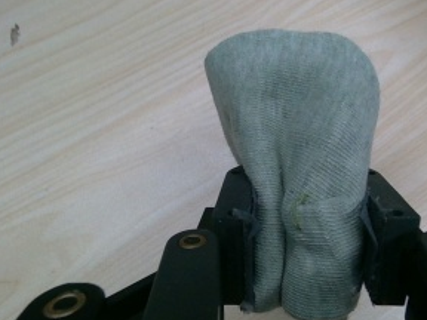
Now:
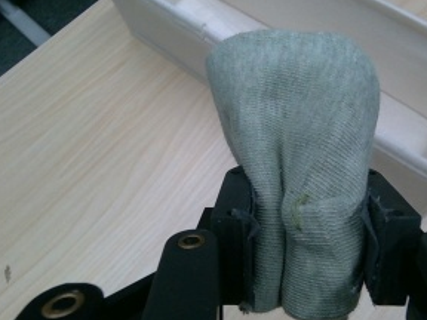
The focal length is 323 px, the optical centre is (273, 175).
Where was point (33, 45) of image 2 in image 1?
out of view
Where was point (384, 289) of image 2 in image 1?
on the gripper
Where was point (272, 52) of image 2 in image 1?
moved
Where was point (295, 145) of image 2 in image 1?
moved
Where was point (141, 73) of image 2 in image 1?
out of view
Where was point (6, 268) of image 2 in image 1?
[14, 28]
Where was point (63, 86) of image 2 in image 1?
out of view
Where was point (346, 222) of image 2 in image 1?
moved
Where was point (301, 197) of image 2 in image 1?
moved
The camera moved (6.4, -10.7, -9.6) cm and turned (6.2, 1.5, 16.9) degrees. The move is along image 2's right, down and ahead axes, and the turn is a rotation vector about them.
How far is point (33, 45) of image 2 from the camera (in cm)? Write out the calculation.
In image 1: out of view, so can't triangulate
Depth by eye ≈ 136.7 cm
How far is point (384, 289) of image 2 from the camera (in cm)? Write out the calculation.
In image 1: it moves with the camera, so can't triangulate
Depth by eye ≈ 8.0 cm
